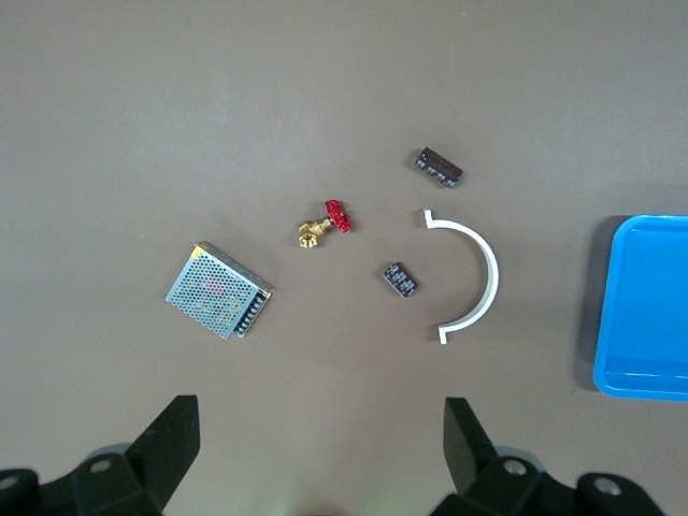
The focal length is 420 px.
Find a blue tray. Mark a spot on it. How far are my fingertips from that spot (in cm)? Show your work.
Where the fingertips would meet: at (321, 420), depth: about 16.4 cm
Blue tray: at (641, 360), depth: about 61.7 cm
Ahead = object depth - fingertip depth = 61.7 - 16.4 = 45.3 cm
Right of the fingertips: about 44.9 cm
Down from the fingertips: about 8.4 cm
Distance = sqrt(ahead^2 + right^2 + down^2) = sqrt(45.3^2 + 44.9^2 + 8.4^2) = 64.3 cm
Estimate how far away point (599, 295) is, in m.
0.61
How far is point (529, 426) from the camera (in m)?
0.65
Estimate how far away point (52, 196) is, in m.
0.64
